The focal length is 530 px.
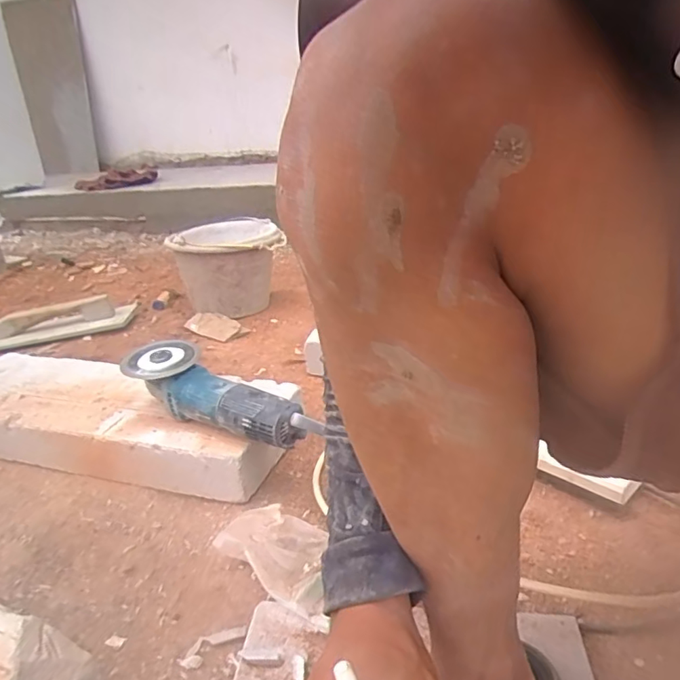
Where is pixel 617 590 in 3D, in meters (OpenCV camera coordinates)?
(0.278, 0.250, 0.522)

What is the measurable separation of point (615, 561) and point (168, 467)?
541mm

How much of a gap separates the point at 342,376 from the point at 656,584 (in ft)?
1.536

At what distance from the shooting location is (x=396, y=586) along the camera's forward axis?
0.979 feet

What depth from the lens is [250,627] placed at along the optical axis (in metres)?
0.515

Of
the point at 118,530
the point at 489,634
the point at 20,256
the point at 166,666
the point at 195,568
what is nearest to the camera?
the point at 489,634

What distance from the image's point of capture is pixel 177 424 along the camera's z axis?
0.729 m

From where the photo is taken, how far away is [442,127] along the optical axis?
0.167 metres

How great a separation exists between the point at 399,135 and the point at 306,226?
4.9cm

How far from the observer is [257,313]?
4.580ft

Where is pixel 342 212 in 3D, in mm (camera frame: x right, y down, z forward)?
(1, -44, 185)

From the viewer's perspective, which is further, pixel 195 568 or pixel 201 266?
pixel 201 266

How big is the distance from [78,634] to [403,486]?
0.457 metres

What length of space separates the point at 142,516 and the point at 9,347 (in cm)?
90.9

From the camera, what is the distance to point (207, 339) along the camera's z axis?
1.257 metres

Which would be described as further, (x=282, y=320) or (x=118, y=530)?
(x=282, y=320)

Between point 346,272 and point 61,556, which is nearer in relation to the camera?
point 346,272

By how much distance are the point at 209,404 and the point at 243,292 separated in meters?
0.698

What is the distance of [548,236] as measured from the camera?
0.638 ft

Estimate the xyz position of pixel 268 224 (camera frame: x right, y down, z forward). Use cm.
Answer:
(-19.3, -31.1, 144.3)

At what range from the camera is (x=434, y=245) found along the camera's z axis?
193 mm

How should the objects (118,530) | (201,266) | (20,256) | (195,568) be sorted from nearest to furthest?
(195,568) < (118,530) < (201,266) < (20,256)

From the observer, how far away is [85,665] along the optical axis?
1.446 ft
